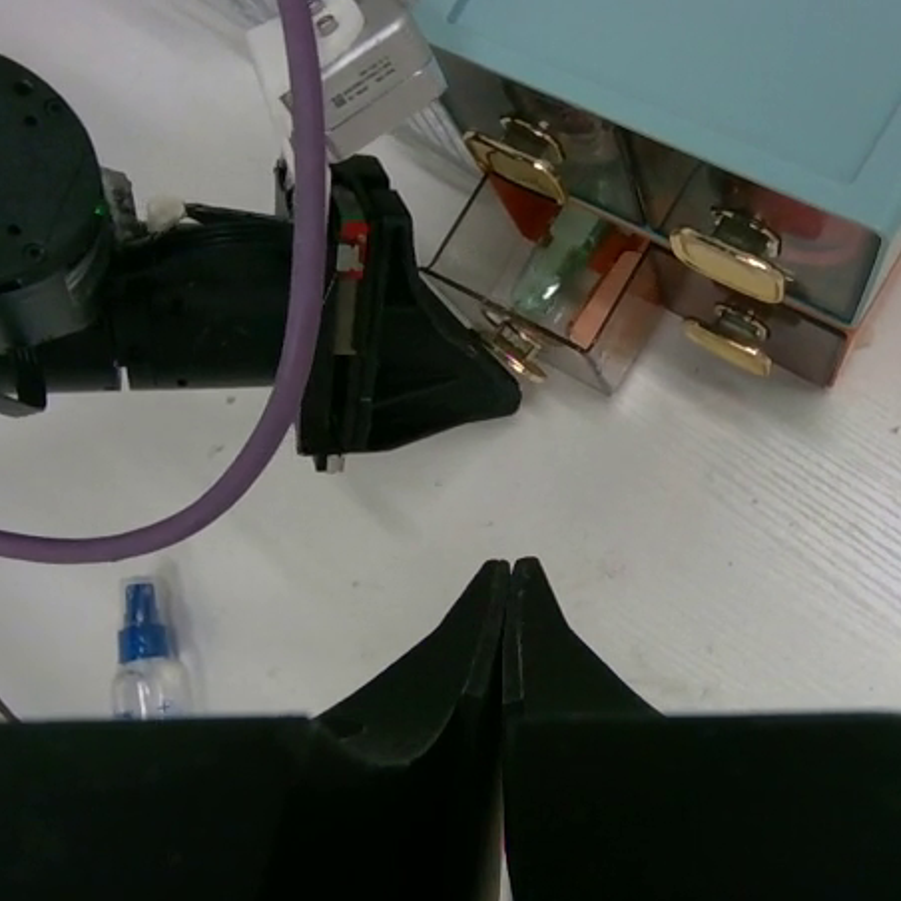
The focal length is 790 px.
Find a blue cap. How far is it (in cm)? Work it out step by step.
Pixel: (142, 640)
Opposite edges: (137, 580), (145, 658)
Apparent size = sqrt((145 - 137)^2 + (658 - 580)^2) = 78 px
Real size ≈ 3.8 cm
Distance from the camera = focal length * real size / apparent size = 790 * 3.8 / 78 = 38.5 cm
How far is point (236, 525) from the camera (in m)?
0.398
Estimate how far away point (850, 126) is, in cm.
20.4
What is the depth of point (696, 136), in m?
0.213
